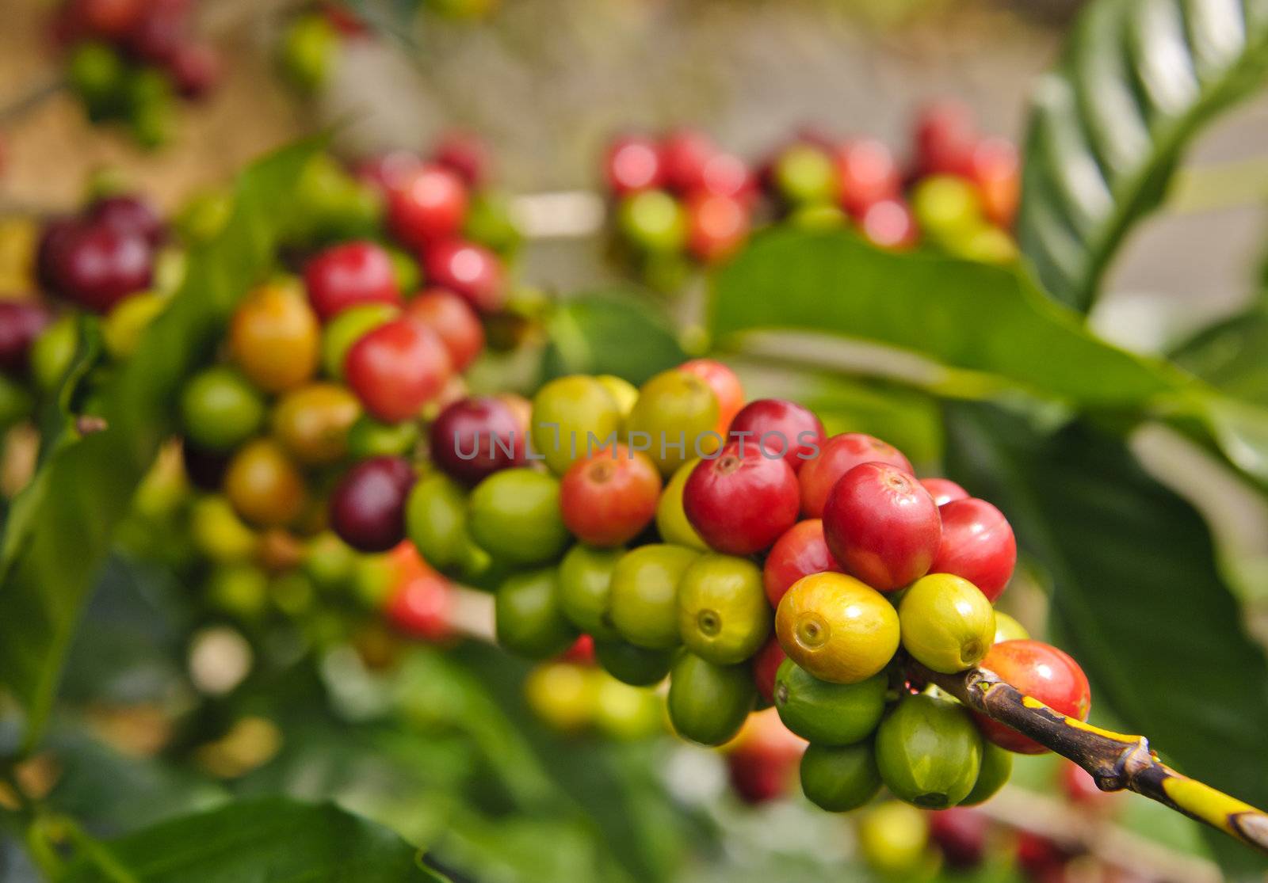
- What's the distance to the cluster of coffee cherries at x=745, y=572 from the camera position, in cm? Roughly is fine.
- 19 cm, roughly.
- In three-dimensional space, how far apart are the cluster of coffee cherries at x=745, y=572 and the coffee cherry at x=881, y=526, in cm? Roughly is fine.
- It comes to 2 cm.
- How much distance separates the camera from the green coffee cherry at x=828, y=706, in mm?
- 178 mm, roughly.
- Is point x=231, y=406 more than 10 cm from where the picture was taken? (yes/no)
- yes
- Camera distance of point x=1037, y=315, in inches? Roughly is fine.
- Roughly 10 in.
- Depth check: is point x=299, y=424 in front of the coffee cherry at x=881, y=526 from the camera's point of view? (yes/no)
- no
